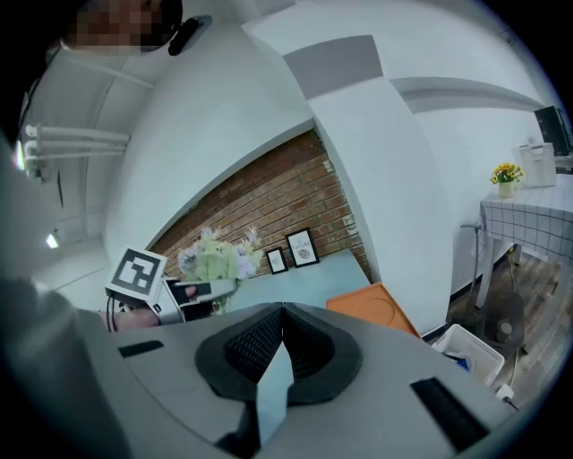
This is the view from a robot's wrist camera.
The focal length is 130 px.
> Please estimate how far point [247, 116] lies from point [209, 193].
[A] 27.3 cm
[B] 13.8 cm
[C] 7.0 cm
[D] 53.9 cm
D
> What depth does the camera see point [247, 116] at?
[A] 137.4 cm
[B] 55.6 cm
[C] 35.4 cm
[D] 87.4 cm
B
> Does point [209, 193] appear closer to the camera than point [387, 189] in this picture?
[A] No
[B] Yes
A
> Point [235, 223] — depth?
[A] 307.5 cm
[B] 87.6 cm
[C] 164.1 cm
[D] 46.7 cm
B
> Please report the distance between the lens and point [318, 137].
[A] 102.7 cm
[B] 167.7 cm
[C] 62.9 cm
C
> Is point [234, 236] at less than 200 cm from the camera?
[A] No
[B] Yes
B
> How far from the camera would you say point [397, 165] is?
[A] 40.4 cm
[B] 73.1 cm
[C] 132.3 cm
A
